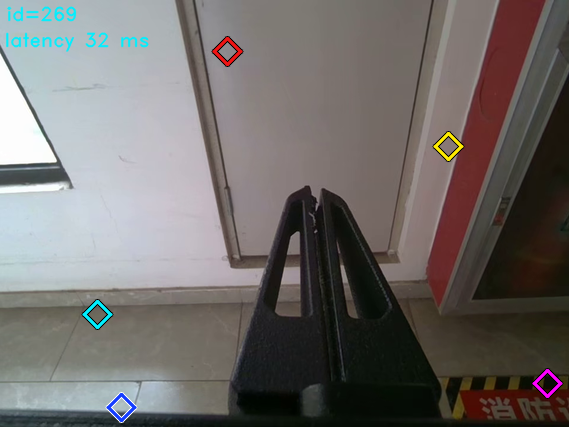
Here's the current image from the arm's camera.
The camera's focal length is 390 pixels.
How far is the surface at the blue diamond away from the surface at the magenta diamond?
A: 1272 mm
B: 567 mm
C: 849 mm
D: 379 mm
A

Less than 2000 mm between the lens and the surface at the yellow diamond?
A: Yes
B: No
A

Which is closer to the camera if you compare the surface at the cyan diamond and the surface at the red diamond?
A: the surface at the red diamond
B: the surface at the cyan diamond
A

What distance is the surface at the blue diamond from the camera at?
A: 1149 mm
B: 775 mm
A

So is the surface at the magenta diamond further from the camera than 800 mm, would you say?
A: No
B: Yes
B

